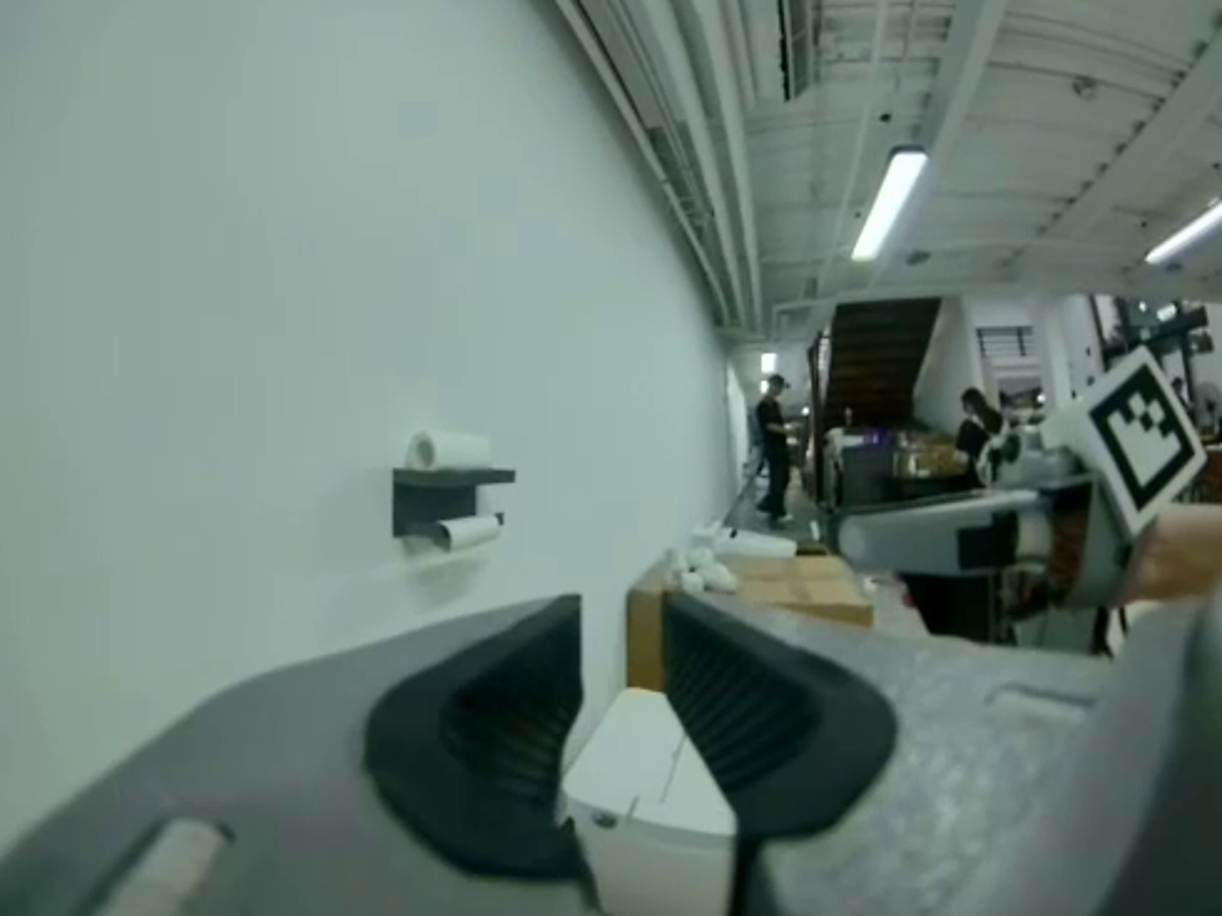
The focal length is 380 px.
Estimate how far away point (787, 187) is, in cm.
204.9
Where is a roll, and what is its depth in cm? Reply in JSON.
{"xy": [434, 449], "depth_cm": 44.6}
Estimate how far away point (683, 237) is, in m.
2.410
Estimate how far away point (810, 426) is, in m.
3.970
